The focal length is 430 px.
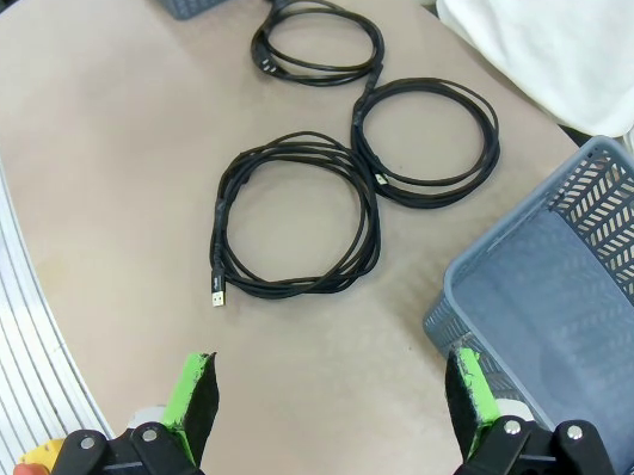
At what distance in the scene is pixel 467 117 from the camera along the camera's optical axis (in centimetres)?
46.8

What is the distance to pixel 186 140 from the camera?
464 mm

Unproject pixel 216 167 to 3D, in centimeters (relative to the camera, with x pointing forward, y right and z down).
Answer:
(45.0, -10.7, -7.5)

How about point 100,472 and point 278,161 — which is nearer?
point 100,472

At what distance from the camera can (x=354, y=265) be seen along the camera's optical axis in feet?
1.293

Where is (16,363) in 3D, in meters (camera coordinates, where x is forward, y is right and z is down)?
(0.512, -0.449, 0.184)

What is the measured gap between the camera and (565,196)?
39.3cm

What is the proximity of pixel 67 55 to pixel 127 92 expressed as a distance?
0.529ft

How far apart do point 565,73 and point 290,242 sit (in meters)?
0.374

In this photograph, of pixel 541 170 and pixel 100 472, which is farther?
pixel 541 170

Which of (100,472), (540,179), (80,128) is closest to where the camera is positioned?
(100,472)

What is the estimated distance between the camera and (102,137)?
0.470 m

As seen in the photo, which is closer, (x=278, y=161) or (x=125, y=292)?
(x=125, y=292)

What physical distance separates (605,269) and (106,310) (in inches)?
20.66

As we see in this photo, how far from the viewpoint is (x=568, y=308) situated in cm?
38.1

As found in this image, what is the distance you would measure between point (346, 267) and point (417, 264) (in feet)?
0.230

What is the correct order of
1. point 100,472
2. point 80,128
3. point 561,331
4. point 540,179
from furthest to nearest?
1. point 80,128
2. point 540,179
3. point 561,331
4. point 100,472

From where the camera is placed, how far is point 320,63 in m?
0.500

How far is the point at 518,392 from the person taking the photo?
0.239 m

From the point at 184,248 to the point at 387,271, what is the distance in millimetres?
201

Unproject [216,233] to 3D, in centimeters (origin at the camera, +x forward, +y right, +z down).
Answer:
(40.1, -9.5, -0.4)

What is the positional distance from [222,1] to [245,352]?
47.9 centimetres

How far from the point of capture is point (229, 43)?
51.7 cm
